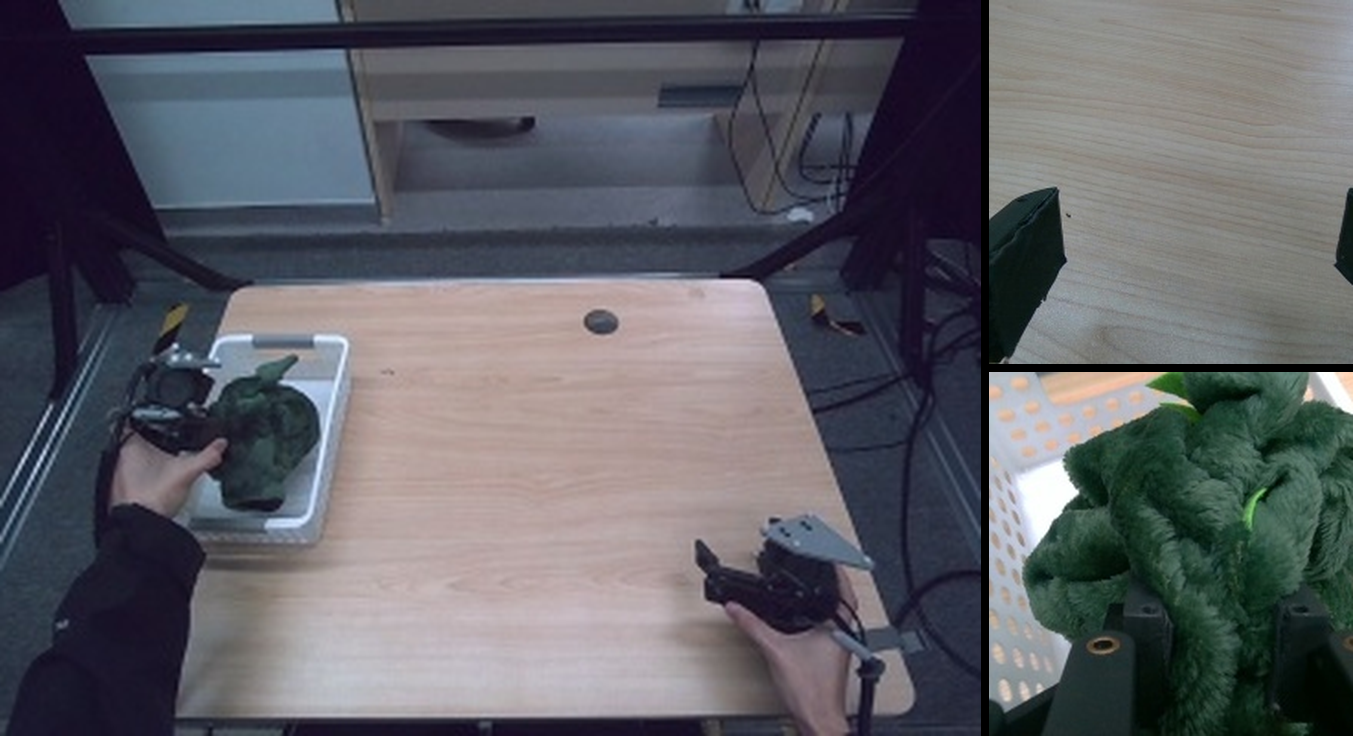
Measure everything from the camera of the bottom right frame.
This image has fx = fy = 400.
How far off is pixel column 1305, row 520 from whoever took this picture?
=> 3.3 in
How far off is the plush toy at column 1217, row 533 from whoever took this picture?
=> 3.0 in
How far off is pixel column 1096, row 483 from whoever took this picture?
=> 4.2 in
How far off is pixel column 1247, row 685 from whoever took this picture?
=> 3.3 in
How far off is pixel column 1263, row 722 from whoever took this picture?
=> 3.3 in
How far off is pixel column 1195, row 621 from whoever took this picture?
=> 3.1 in
